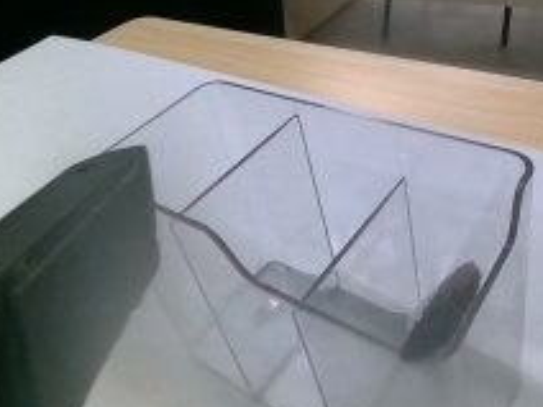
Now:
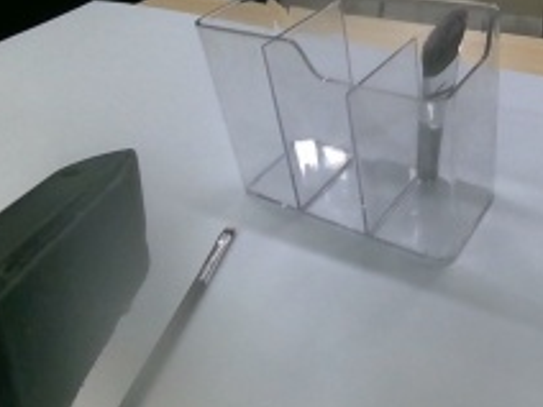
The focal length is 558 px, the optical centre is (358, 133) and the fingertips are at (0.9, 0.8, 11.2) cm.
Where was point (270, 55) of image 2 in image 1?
[182, 237]
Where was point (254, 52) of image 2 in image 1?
[164, 227]
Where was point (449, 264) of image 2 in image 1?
out of view
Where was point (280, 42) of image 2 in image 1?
[190, 225]
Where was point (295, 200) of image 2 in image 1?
[246, 384]
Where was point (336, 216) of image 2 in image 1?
out of view
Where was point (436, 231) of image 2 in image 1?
out of view
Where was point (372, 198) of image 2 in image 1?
[341, 396]
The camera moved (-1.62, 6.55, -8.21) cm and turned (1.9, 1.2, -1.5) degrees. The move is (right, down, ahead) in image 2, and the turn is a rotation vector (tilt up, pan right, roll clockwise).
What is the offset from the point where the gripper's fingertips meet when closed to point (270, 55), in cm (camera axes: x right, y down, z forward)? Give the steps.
Match in image 1: (182, 237)
Lens distortion: small
Corrected for the turn = (182, 237) rotated by (-1.9, -1.2, 1.5) degrees = (165, 252)
Shift in y = 252 − 55 = 197 px
Pixels from centre = 252 − 133 = 119 px
Depth = (focal length × move down − pixels from centre × move ahead) / shift = (558 × 6.55 − 119 × (-8.21)) / 197 = (3654.9 − (-976.99)) / 197 = 4631.89 / 197 = 23.5 cm
Right of the camera = (x − centre x) × depth / focal length = (270 − 358) × 23.5 / 558 = -3.7 cm
Down from the camera = (y − centre y) × depth / focal length = (55 − 133) × 23.5 / 558 = -3.3 cm
From the fingertips = (right, down, depth) − fingertips = (-3.7, -3.3, 23.5) − (0.9, 0.8, 11.2) = (-4.6, -4.1, 12.3) cm
Is that point where the fingertips would close? no
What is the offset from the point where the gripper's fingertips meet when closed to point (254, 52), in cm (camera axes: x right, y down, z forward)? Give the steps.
Match in image 1: (164, 227)
Lens distortion: small
Corrected for the turn = (164, 227) rotated by (-1.9, -1.2, 1.5) degrees = (147, 242)
Shift in y = 242 − 52 = 190 px
Pixels from centre = 242 − 133 = 109 px
Depth = (focal length × move down − pixels from centre × move ahead) / shift = (558 × 6.55 − 109 × (-8.21)) / 190 = (3654.9 − (-894.89)) / 190 = 4549.79 / 190 = 23.9 cm
Right of the camera = (x − centre x) × depth / focal length = (254 − 358) × 23.9 / 558 = -4.5 cm
Down from the camera = (y − centre y) × depth / focal length = (52 − 133) × 23.9 / 558 = -3.5 cm
From the fingertips = (right, down, depth) − fingertips = (-4.5, -3.5, 23.9) − (0.9, 0.8, 11.2) = (-5.4, -4.3, 12.7) cm
Is that point where the fingertips would close? no
